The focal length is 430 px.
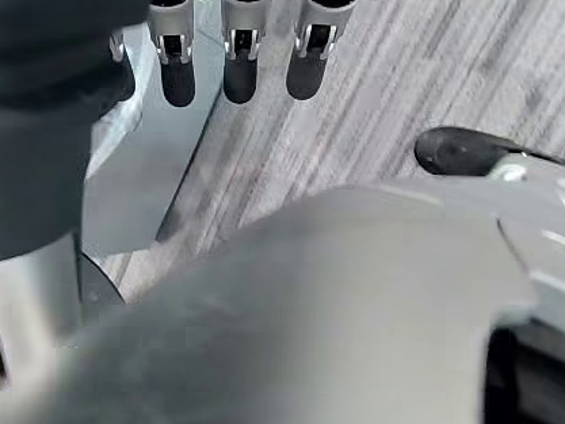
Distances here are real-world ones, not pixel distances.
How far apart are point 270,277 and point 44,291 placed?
1.57 inches

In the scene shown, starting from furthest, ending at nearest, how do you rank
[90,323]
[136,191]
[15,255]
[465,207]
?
[136,191] → [465,207] → [90,323] → [15,255]

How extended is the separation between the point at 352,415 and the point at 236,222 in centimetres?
64.2

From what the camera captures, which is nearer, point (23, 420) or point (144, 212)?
point (23, 420)

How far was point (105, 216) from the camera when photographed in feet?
1.960

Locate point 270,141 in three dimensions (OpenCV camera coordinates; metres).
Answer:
(-0.020, -0.112, 0.685)

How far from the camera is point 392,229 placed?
0.282 ft

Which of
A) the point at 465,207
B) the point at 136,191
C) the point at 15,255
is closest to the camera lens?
the point at 15,255

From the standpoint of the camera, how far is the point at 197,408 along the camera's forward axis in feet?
0.250

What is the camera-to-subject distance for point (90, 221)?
0.582 metres

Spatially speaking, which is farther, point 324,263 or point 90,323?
point 90,323

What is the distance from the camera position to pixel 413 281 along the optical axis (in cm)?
8.8

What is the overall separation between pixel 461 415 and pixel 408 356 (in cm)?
1.3

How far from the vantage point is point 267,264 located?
7.9cm

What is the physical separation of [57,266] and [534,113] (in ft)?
1.955

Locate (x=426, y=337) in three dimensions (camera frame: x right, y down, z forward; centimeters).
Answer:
(2.7, 2.5, 9.0)

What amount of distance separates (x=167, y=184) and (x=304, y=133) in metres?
0.233

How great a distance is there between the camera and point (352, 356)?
0.278 feet

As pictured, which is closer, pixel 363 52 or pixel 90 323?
pixel 90 323

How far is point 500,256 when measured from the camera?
116mm

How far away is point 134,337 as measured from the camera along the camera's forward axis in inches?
2.87

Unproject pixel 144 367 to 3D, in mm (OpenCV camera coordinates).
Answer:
(-26, 29, 78)

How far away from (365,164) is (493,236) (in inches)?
20.21
